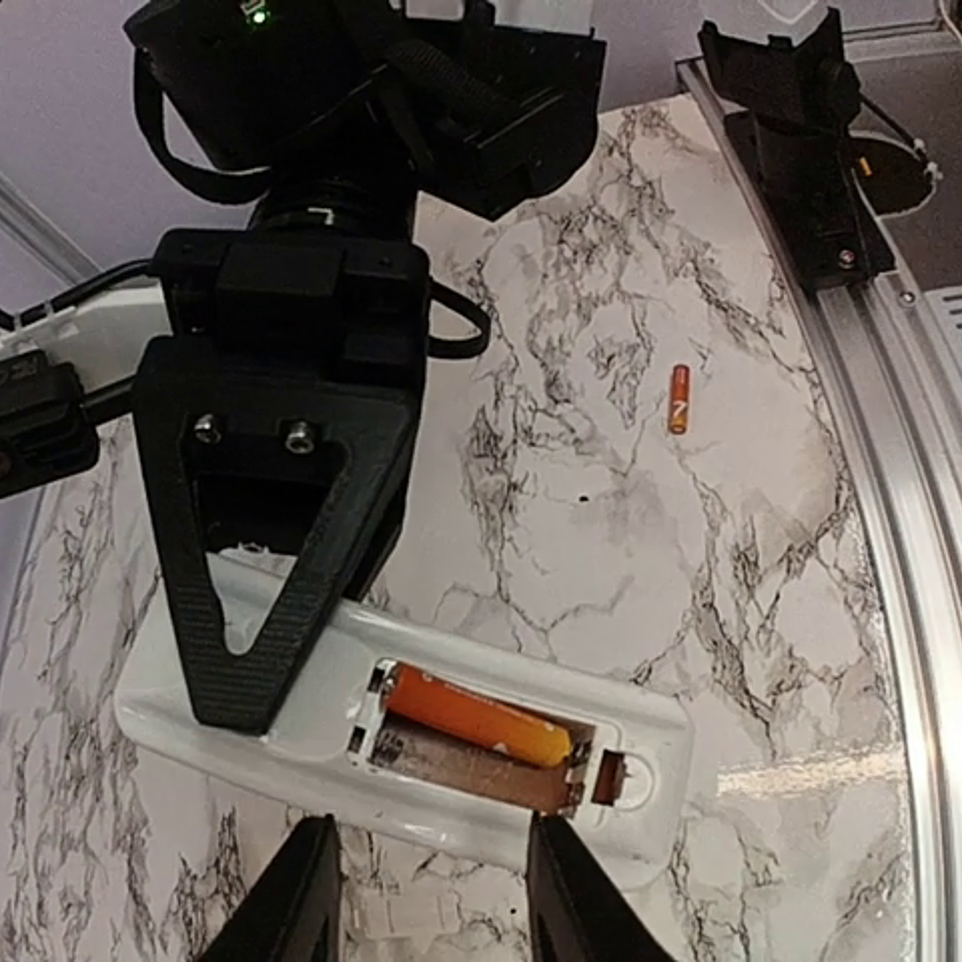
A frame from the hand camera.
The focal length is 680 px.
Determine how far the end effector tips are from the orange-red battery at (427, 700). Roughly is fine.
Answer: 0.04 m
